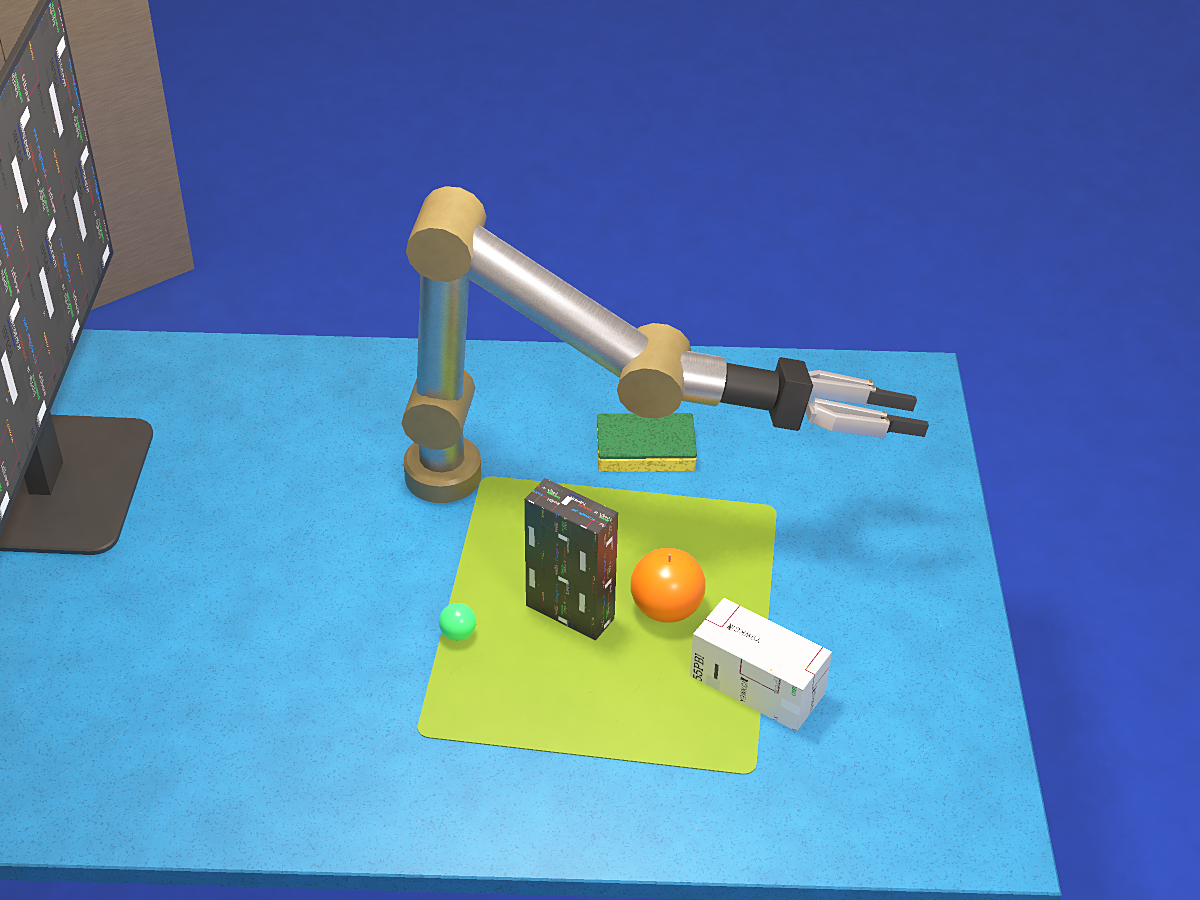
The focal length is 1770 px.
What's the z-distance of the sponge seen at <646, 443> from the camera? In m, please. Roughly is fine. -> 2.1 m.
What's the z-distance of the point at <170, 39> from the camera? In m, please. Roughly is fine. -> 4.0 m.
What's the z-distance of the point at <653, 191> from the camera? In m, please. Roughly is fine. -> 3.6 m.
